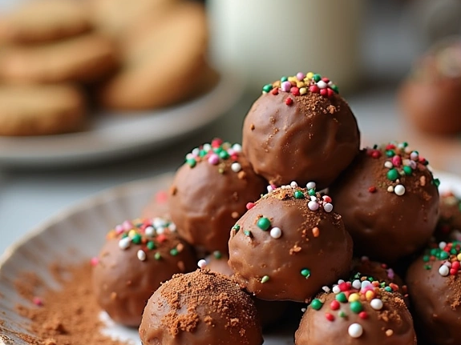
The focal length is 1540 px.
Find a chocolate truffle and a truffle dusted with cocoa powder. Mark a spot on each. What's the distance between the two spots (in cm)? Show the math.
Chocolate truffle: pixel (356, 340), depth ≈ 41.0 cm
Truffle dusted with cocoa powder: pixel (289, 245), depth ≈ 42.0 cm
Offset in the image plane ≈ 3.0 cm
Depth offset = 42.0 - 41.0 = 1.0 cm
Distance = √(offset in the image plane² + depth offset²) = √(3.0² + 1.0²) = 3.2 cm
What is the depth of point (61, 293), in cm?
48.6
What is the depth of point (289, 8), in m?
0.699
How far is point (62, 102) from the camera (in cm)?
63.6
